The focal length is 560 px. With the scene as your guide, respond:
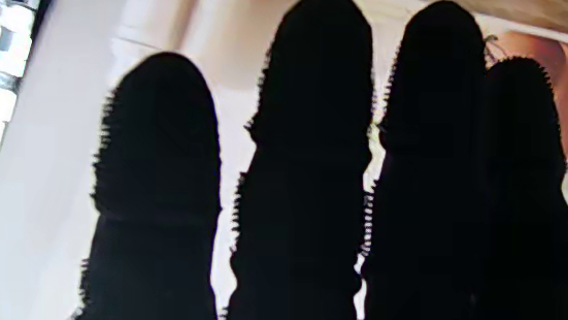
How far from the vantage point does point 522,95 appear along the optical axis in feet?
0.325

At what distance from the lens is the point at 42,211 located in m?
0.864

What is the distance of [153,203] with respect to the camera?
0.331ft

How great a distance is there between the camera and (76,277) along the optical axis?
0.826 meters

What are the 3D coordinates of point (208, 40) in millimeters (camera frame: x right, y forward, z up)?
(-93, 765, 157)

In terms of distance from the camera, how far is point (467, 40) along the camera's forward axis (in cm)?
9.0

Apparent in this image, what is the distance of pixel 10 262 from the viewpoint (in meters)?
0.879

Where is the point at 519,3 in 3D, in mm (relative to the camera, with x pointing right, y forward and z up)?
(192, 430, 129)

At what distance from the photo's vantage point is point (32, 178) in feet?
2.893

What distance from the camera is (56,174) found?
2.831 ft

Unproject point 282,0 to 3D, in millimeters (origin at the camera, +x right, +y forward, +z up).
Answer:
(1, 715, 201)

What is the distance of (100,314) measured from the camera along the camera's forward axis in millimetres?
97
